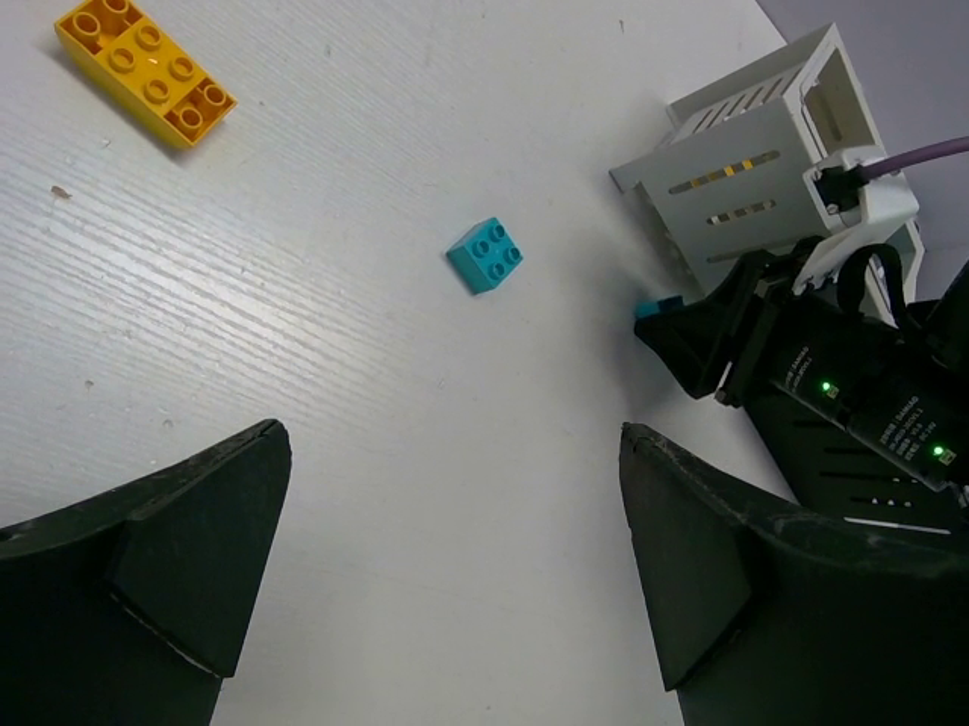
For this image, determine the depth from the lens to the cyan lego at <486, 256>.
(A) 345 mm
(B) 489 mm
A
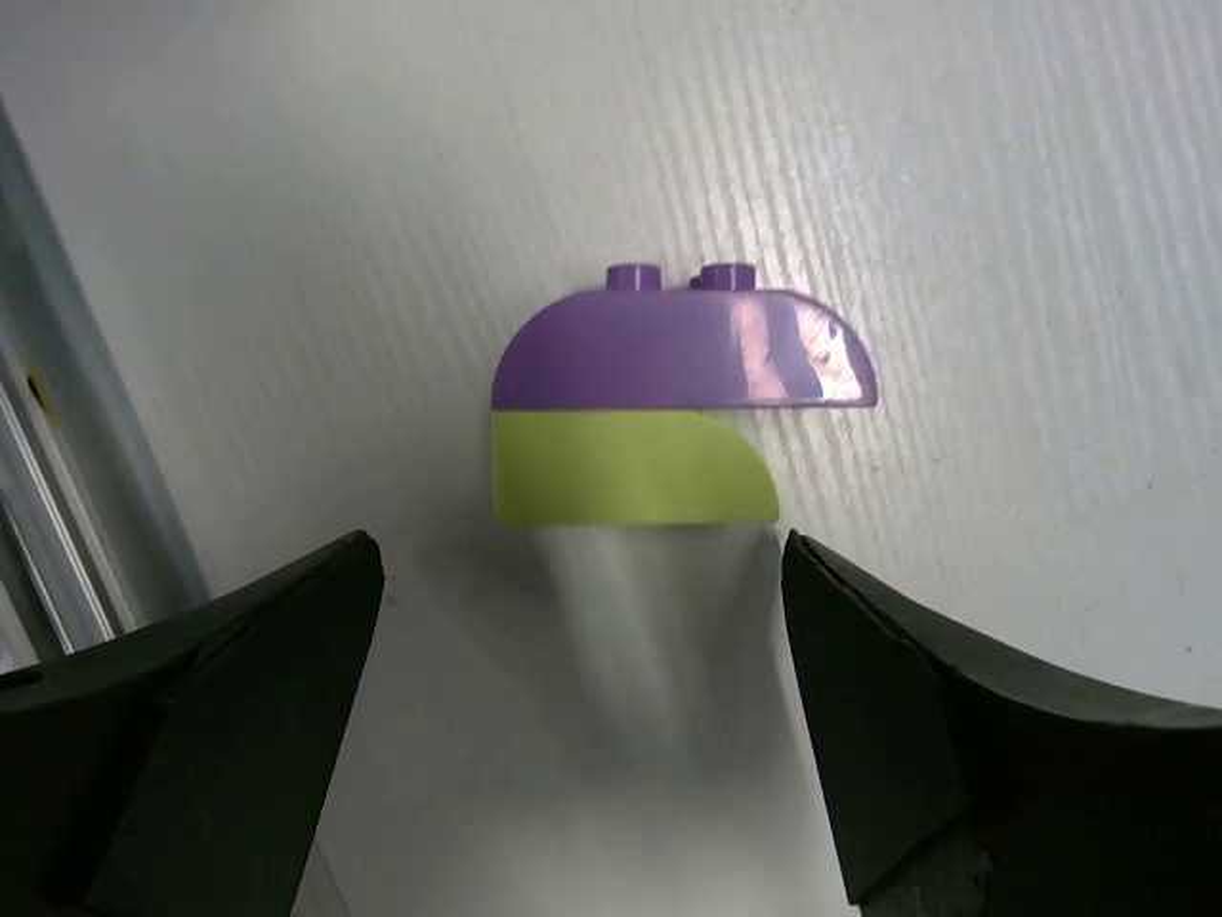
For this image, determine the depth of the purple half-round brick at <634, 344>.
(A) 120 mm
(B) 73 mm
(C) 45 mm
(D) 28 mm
A
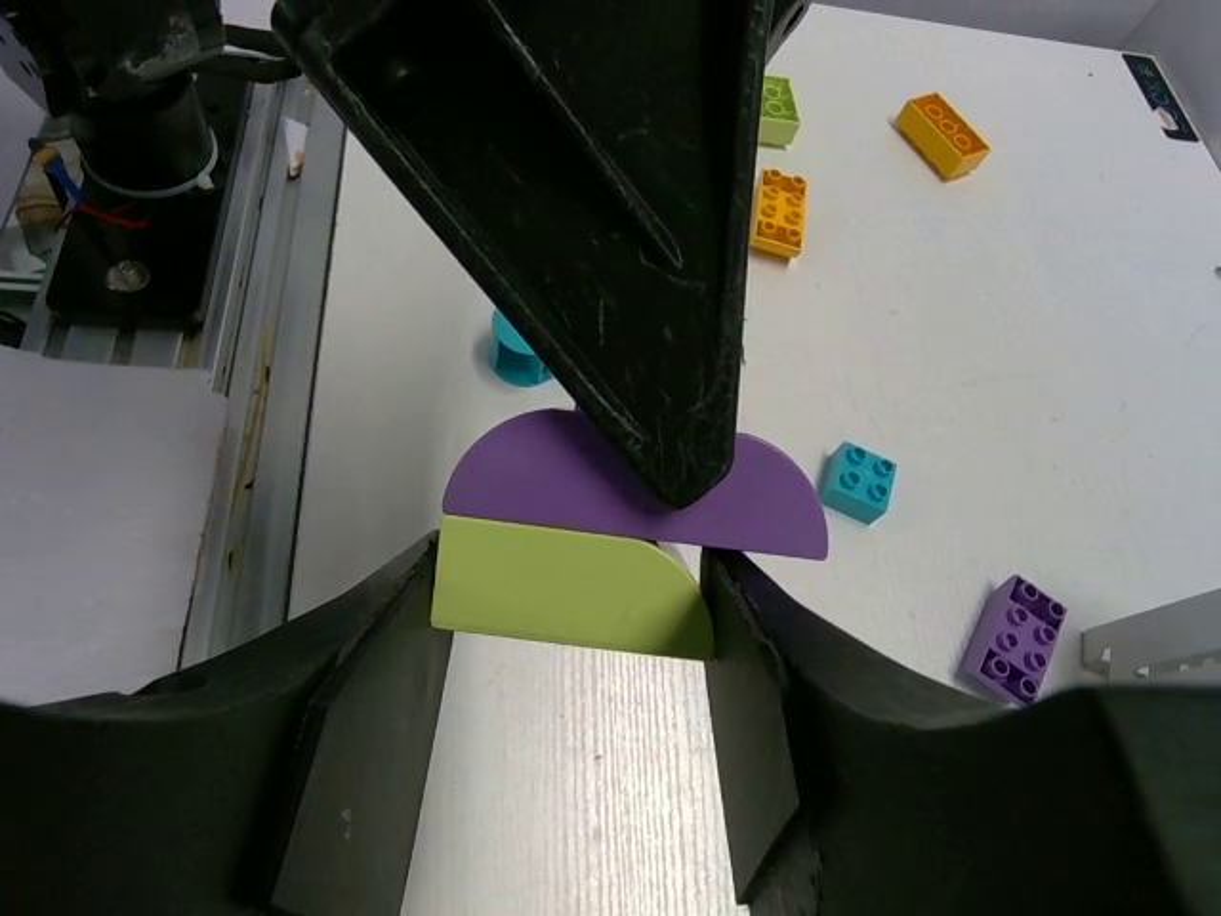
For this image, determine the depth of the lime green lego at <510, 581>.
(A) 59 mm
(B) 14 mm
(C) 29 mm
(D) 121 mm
D
